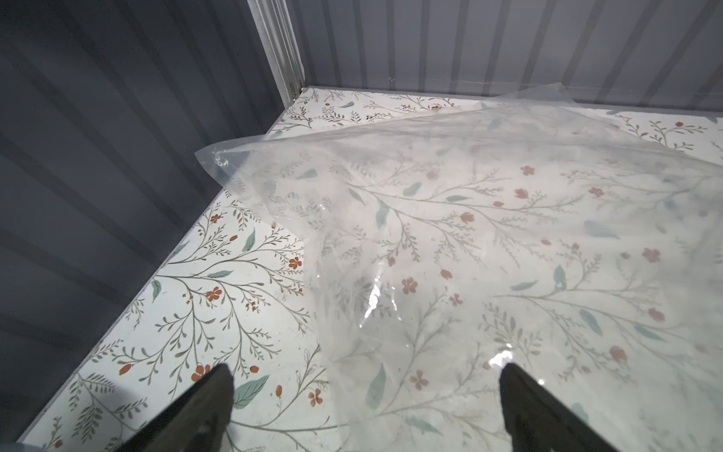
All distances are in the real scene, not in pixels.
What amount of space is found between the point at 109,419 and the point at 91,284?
152mm

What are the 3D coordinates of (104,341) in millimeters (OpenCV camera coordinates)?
(-260, 110, 279)

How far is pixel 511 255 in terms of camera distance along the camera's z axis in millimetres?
276

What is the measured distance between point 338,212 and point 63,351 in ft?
1.08

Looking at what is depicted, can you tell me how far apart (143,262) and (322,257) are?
0.820ft

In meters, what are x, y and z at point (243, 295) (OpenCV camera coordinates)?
(-0.124, 0.069, 0.288)

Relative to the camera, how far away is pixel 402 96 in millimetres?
466

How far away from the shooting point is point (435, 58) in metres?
0.44

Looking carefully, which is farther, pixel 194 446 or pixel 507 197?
pixel 507 197

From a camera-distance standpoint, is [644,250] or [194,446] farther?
[644,250]

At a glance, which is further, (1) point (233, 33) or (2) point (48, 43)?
(1) point (233, 33)

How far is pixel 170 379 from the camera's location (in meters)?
0.25

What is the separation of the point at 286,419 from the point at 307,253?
146 mm

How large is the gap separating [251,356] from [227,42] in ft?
1.40

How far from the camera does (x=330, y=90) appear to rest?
0.51 meters

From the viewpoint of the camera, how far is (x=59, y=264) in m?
0.29

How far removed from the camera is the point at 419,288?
269mm

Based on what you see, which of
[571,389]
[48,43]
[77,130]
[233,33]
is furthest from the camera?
[233,33]

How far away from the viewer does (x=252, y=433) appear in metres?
0.22

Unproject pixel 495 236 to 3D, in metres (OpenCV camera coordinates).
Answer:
(0.145, 0.011, 0.290)

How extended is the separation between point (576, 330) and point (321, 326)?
224 millimetres

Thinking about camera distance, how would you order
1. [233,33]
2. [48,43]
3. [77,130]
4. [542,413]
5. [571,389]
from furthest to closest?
[233,33] > [77,130] > [48,43] > [571,389] > [542,413]

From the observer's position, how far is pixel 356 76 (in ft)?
1.67
